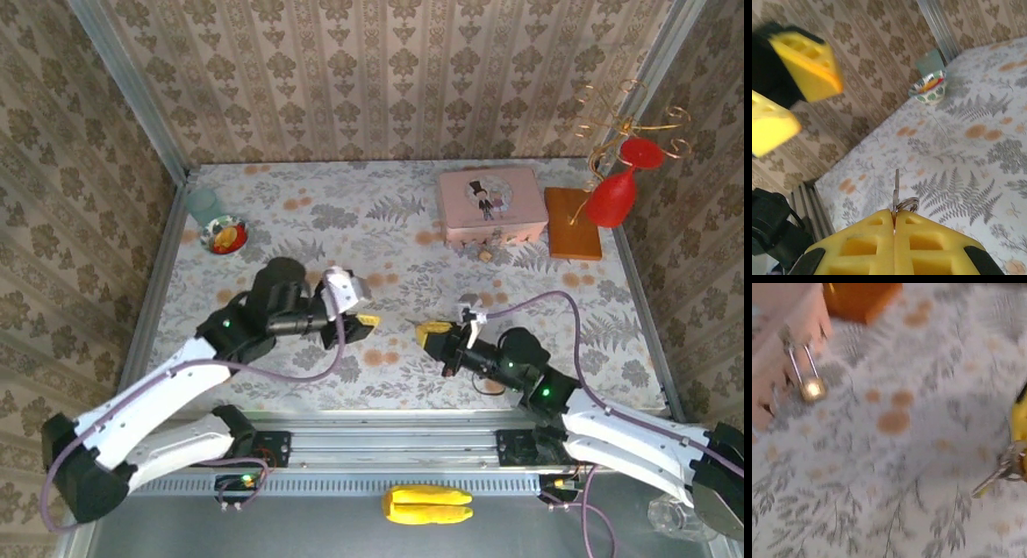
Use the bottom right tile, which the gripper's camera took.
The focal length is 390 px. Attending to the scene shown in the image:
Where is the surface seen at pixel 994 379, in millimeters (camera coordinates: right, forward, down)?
(137, 489, -54)

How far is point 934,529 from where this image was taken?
1.172 ft

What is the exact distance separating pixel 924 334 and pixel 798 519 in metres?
0.324

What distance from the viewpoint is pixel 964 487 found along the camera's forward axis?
0.384 metres

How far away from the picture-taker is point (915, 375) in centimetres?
51.2

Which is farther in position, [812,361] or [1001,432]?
[812,361]

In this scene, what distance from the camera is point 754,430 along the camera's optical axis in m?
0.457

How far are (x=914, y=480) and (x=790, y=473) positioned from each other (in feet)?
0.445

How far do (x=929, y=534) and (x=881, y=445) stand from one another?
12.3 centimetres

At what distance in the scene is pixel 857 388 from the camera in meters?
0.507

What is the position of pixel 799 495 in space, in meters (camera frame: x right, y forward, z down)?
(-0.092, 0.404, 0.078)

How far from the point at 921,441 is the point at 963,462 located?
0.056m

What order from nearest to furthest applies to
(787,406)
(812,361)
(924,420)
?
(924,420), (787,406), (812,361)

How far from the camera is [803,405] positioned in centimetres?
49.8

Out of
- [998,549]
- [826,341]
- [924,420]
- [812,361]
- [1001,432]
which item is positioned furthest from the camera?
[826,341]

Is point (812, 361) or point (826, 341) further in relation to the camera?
point (826, 341)

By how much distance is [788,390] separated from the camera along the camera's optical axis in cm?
51.1

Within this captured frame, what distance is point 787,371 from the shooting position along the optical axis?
501 millimetres

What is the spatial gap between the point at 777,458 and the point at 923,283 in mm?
410

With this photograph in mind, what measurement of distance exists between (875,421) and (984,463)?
14.0 cm

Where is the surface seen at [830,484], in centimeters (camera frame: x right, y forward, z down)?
(-6.1, 40.8, 6.8)

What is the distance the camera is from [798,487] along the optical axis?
41.1cm
